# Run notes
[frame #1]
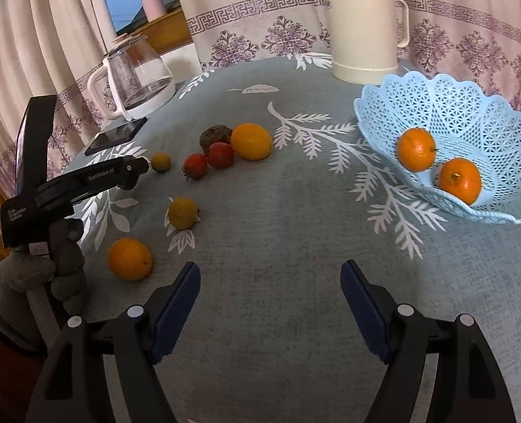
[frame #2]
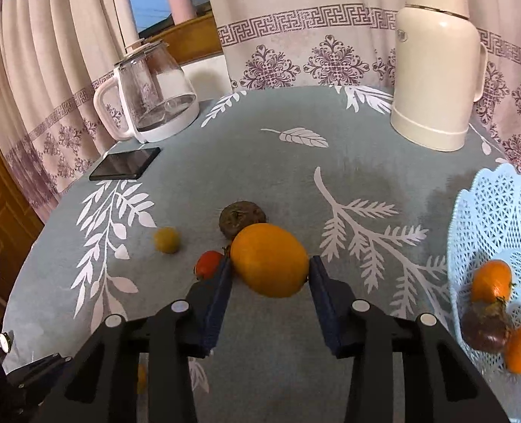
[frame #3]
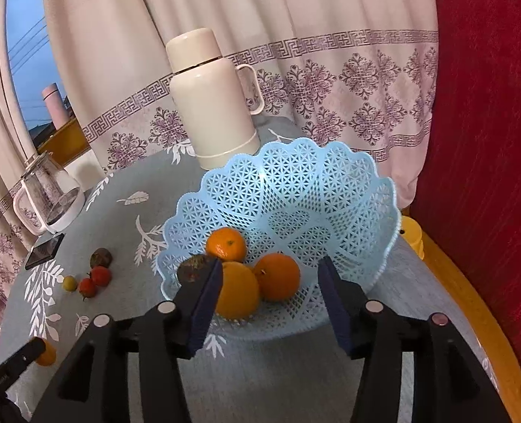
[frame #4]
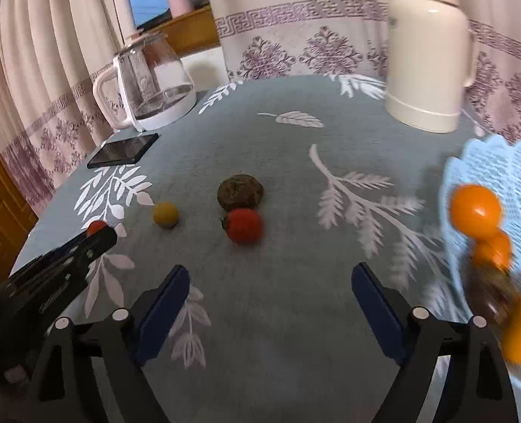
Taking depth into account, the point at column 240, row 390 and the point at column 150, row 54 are 50.0cm apart.
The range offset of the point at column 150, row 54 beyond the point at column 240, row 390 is 21.9cm.
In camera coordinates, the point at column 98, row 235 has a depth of 15.1cm.
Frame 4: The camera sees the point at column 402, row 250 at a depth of 14.6cm.
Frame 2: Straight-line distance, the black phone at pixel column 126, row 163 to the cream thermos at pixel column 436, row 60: 48.6cm.
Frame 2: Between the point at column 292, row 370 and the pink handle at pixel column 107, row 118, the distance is 46.9cm.
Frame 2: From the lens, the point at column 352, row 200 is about 20.5cm away.
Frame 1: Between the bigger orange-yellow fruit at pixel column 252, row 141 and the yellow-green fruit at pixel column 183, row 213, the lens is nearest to the yellow-green fruit.
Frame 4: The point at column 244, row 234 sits 17.2cm from the camera.
